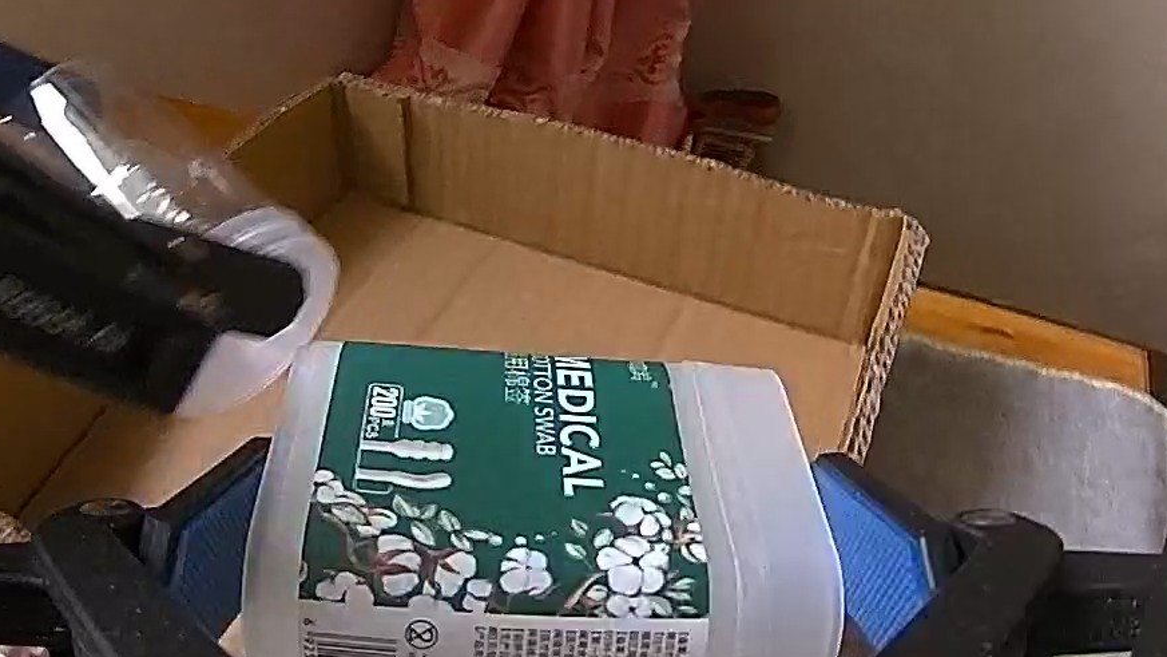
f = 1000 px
Ignoring horizontal offset, is the cardboard box at (477, 226) down or up from the green label in the frame? Format: JSON
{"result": "up"}
From this view, does the green label appear narrower than 0.061m? Format: JSON
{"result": true}
The cardboard box at (477, 226) is where the green label needs to go. Does it have to move closer to the camera or farther from the camera? Format: JSON
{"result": "farther"}
